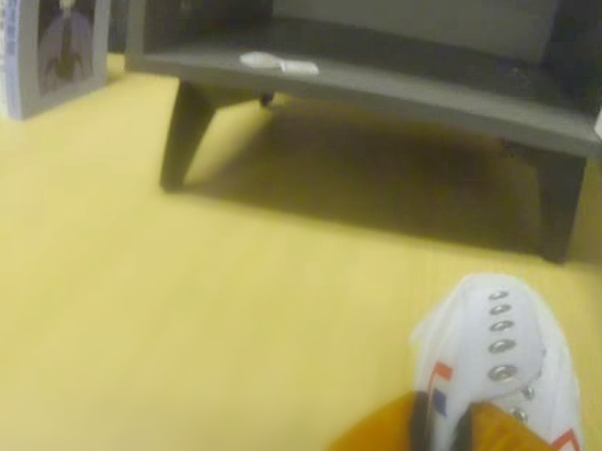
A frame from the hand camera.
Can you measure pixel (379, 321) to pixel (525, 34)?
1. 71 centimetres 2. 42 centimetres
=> 2.
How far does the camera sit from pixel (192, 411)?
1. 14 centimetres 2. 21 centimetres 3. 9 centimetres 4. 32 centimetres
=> 2.
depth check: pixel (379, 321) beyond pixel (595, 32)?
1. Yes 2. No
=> 2.
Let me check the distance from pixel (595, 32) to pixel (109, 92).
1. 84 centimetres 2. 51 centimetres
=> 2.
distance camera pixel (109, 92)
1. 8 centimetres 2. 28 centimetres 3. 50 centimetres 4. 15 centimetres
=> 3.
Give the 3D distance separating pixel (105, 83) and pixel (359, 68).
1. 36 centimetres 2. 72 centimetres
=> 1.
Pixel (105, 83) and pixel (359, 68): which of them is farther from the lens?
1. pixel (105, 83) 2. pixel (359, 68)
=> 1.
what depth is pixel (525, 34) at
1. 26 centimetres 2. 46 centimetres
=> 2.
